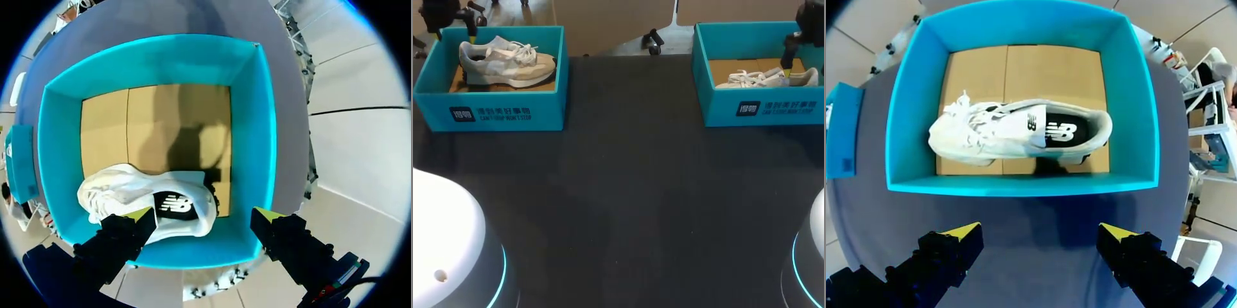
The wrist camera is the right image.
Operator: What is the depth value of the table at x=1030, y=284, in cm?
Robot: 28.9 centimetres or so.
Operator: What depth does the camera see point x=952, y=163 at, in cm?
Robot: 29.1 centimetres from the camera.
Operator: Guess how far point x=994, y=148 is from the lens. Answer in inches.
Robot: Point x=994, y=148 sits about 7.9 inches away.
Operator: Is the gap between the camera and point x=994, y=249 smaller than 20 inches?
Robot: yes
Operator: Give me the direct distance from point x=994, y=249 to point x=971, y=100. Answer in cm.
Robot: They're about 31.1 centimetres apart.
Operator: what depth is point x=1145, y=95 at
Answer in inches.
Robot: Somewhere near 7.0 inches.
